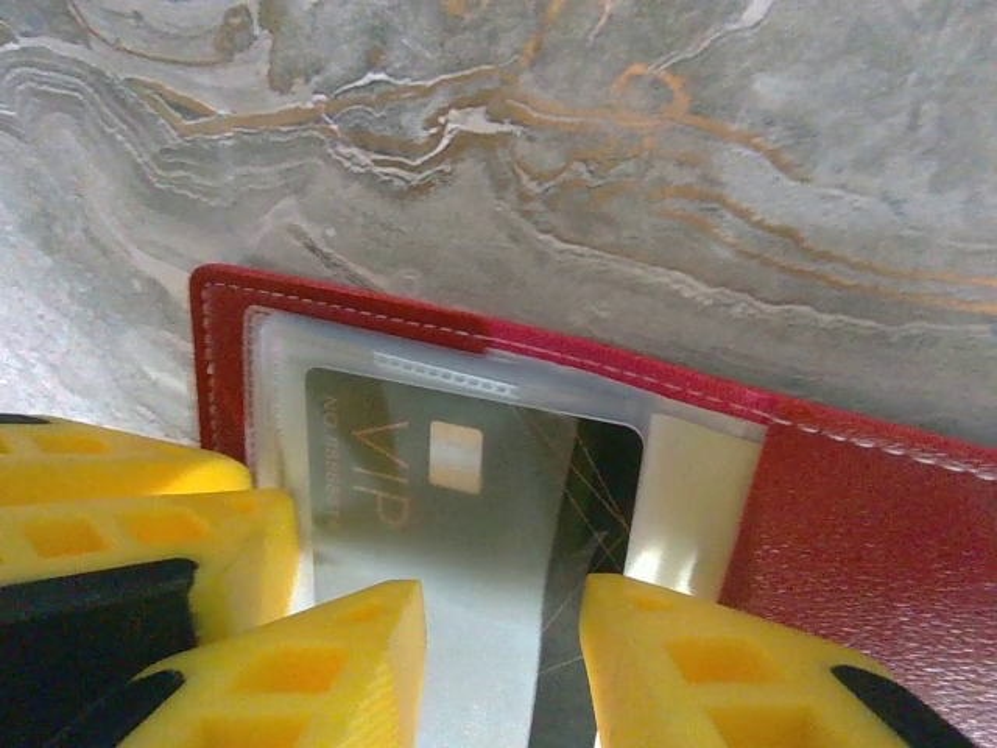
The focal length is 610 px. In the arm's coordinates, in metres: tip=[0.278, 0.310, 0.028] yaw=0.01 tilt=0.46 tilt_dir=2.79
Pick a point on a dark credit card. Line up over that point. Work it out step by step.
Dark credit card: pixel (468, 483)
Spot straight below the gripper: (524, 581)
Offset right in the picture: about -0.010 m
Offset up in the picture: about 0.016 m
Picture right, in the arm's axes = (cos(yaw), sin(yaw)) = (cos(0.01), sin(0.01)) = (1.000, 0.010)
Picture up, in the arm's axes = (-sin(yaw), cos(yaw)) = (-0.010, 1.000)
Move = offset right * picture right + offset up * picture up = -0.010 * (1.000, 0.010) + 0.016 * (-0.010, 1.000) = (-0.010, 0.016) m
Target = tip + move = (0.278, 0.310) + (-0.010, 0.016) = (0.268, 0.326) m
Distance to move = sqrt((-0.010)^2 + 0.016^2) = 0.019 m
Already lined up (within 0.02 m)? 0.019 < 0.02, so yes
